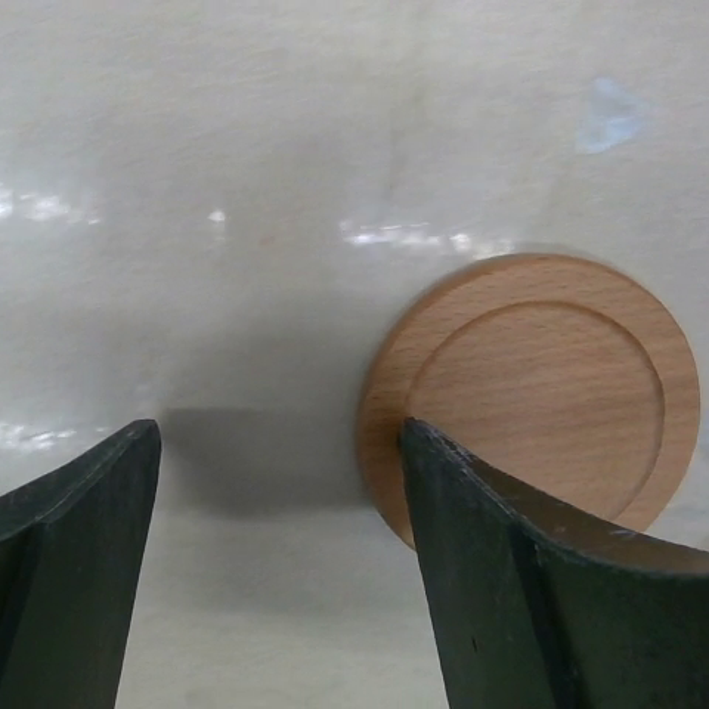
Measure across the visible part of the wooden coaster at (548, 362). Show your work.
True size ≈ 8.8 cm
Opposite edges: (360, 408), (697, 384)
Size in the image = √((697 − 360)² + (408 − 384)²) = 338 px
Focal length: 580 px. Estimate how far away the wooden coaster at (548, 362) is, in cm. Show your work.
Distance = focal length × true size ÷ size in the image = 580 × 8.8 ÷ 338 = 15.1 cm
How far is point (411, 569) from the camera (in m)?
0.167
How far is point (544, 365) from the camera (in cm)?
14.7
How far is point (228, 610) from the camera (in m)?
0.170
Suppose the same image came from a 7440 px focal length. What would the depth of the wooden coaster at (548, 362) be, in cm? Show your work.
Distance = focal length × true size ÷ size in the image = 7440 × 8.8 ÷ 338 = 193.7 cm
